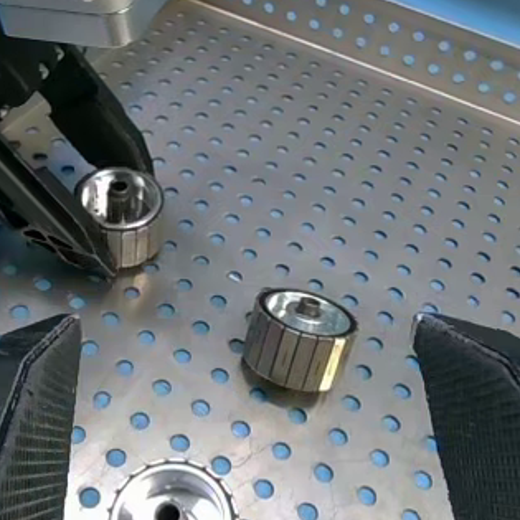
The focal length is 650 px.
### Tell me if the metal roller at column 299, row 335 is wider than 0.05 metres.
no

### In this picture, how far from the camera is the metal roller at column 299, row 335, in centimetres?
21.2 centimetres from the camera.

